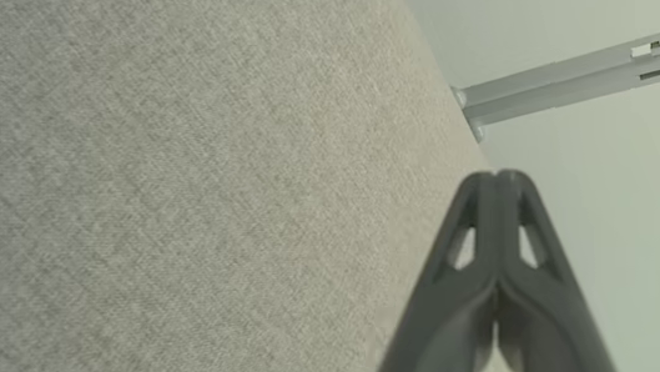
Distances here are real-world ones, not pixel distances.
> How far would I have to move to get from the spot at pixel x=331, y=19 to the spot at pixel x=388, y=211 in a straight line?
Looks like 3.7 in.
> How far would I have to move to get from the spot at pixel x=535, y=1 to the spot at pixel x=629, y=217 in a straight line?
Looks like 14.9 in.
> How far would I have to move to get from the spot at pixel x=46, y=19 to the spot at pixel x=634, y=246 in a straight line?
Looks like 34.8 in.
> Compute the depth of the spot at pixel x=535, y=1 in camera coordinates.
About 25.5 in from the camera.
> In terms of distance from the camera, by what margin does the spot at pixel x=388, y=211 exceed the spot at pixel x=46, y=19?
Around 4.6 in deeper.
